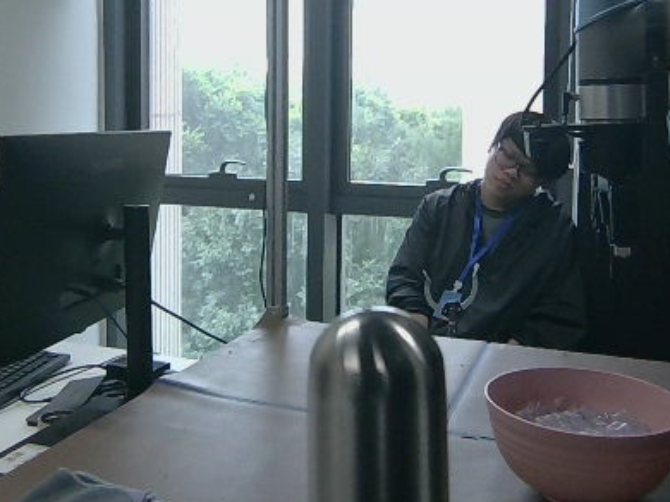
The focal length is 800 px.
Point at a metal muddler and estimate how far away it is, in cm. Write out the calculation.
Position in the image: (377, 435)
Endpoints: (307, 438), (446, 433)
Apparent span = sqrt((446 - 307)**2 + (438 - 433)**2) = 139 px
True span ~ 2.3 cm
Distance = focal length * true span / apparent span = 800 * 2.3 / 139 = 13.2 cm
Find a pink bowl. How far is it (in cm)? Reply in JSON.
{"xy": [579, 470], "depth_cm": 73.0}
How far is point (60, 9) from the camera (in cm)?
285.6
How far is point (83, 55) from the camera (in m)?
2.993
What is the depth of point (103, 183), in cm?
128.9
